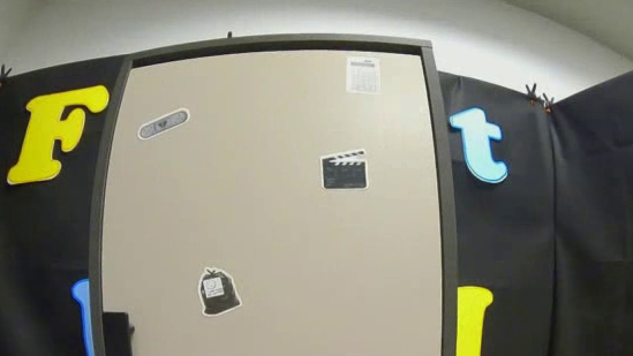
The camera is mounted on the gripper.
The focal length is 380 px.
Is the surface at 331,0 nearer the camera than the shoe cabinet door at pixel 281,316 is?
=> nope
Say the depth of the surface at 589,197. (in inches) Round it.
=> 32 inches or so.
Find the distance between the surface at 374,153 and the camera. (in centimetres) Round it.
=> 40 centimetres from the camera.
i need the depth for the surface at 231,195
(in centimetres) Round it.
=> About 38 centimetres.
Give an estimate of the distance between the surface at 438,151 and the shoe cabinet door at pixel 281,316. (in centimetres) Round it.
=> ~26 centimetres
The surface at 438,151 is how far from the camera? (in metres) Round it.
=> Depth: 0.40 metres.
